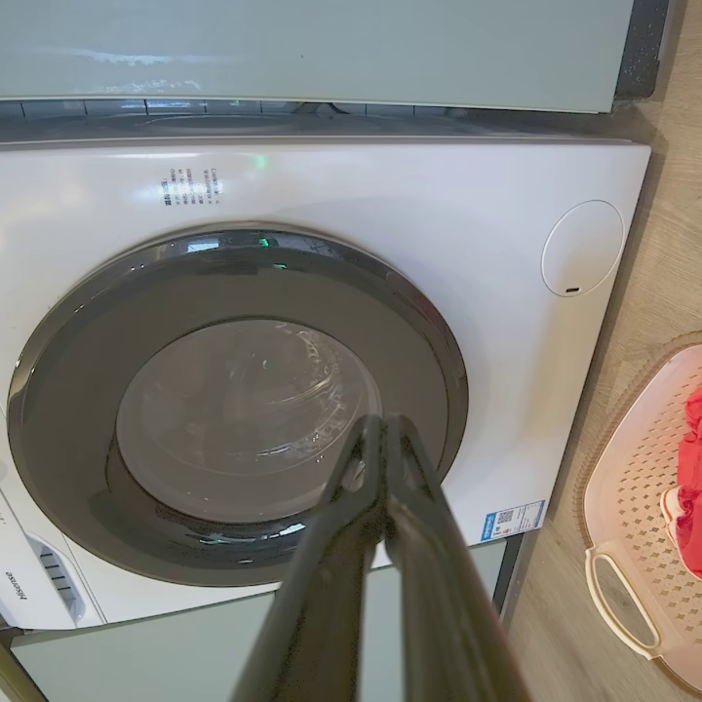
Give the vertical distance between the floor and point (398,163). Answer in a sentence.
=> Relative to the floor, the height of point (398,163) is 12.7 inches.
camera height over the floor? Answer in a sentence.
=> The camera is 18.8 inches above the floor.
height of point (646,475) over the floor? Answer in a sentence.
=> Point (646,475) is 3.4 inches above the floor.
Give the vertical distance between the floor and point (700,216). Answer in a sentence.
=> Relative to the floor, the height of point (700,216) is 0.0 inches.
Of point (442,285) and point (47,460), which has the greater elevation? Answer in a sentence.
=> The one that's higher is point (47,460).
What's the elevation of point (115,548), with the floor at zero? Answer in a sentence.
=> Point (115,548) is 25.4 inches above the floor.
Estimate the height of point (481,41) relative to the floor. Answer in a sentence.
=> Measured up from the floor, point (481,41) is at 9.6 inches.
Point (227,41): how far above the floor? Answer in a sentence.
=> Measured up from the floor, point (227,41) is at 18.5 inches.
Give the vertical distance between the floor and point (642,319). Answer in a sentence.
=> Measured up from the floor, point (642,319) is at 0.0 inches.
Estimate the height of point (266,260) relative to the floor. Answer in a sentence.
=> Point (266,260) is 17.9 inches above the floor.
